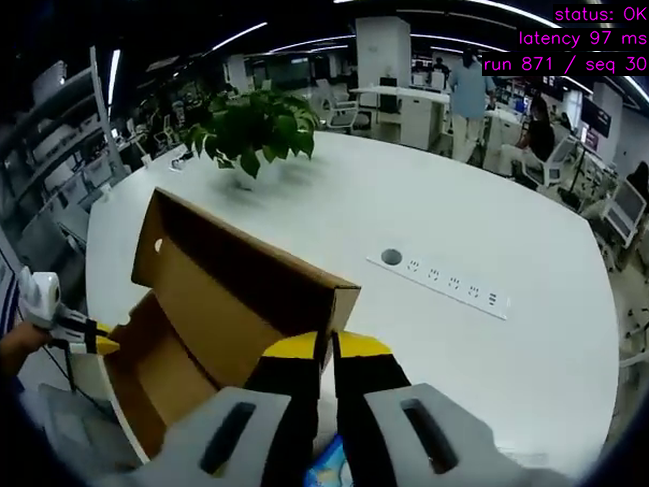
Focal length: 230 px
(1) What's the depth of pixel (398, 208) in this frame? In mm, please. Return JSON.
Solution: {"result_mm": 521}
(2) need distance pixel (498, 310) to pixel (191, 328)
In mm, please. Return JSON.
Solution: {"result_mm": 455}
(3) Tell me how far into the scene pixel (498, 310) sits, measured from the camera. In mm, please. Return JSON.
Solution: {"result_mm": 296}
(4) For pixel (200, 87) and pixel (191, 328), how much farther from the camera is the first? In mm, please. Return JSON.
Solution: {"result_mm": 4001}
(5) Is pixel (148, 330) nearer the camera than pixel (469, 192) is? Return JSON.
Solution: {"result": true}
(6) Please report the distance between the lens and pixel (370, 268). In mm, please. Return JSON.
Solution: {"result_mm": 400}
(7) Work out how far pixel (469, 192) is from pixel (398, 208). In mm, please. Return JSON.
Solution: {"result_mm": 253}
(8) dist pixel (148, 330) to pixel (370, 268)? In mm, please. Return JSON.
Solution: {"result_mm": 408}
